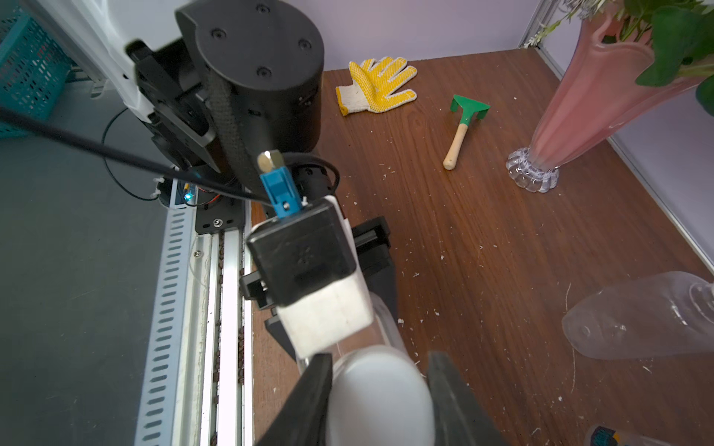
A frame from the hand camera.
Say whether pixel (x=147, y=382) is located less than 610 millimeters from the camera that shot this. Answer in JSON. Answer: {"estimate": true}
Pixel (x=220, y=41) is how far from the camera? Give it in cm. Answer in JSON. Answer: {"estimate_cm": 12.7}
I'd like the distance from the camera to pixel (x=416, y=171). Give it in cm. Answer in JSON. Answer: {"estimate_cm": 46.6}
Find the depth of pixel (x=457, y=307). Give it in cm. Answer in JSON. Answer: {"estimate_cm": 36.3}
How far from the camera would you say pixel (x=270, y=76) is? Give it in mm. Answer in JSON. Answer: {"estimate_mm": 131}
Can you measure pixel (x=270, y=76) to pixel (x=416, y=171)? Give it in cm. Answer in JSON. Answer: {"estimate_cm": 36.4}
